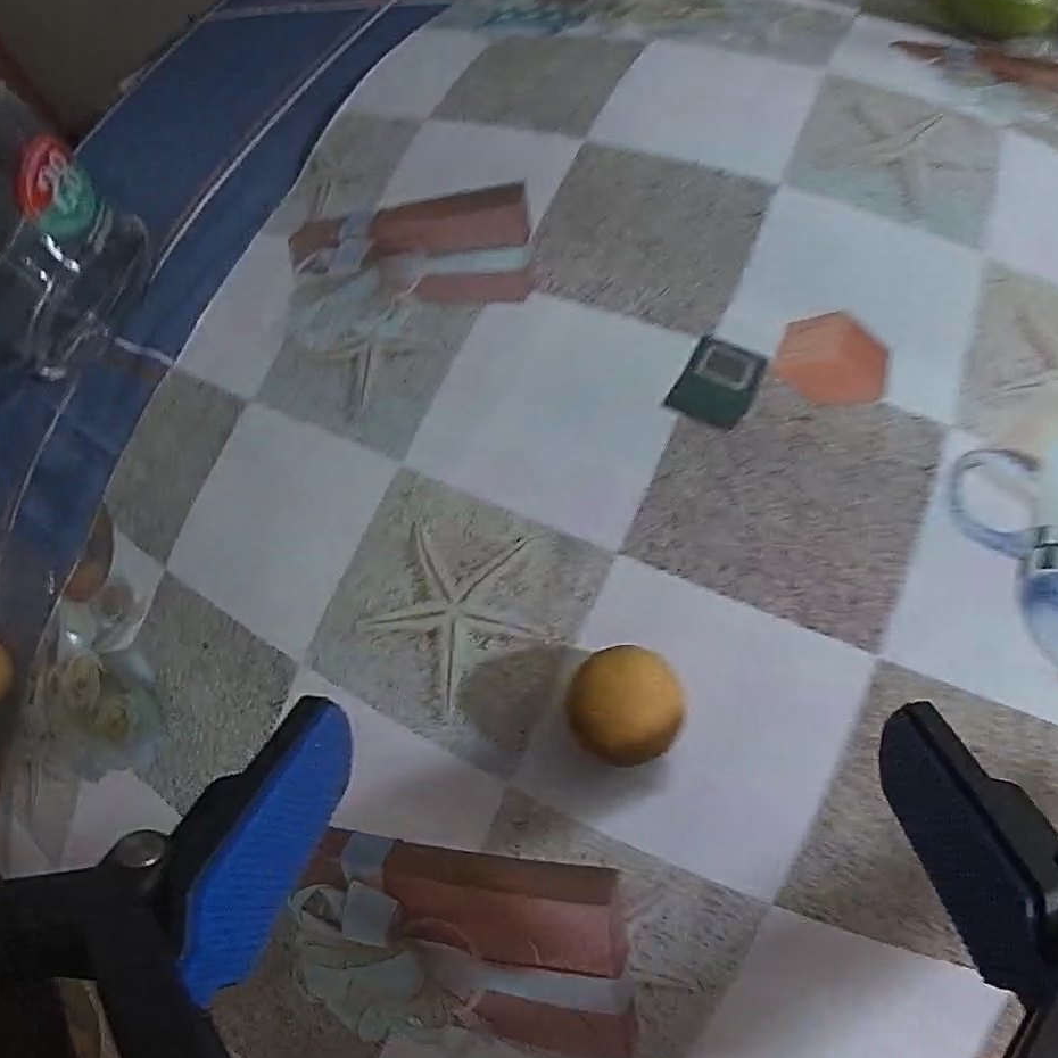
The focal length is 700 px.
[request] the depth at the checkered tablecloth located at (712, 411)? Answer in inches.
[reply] approximately 7.0 inches
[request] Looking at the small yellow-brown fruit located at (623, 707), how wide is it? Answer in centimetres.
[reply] approximately 2.5 centimetres
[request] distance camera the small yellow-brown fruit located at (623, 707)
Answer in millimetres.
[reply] approximately 137 millimetres
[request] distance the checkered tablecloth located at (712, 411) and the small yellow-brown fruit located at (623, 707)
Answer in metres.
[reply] approximately 0.080 metres
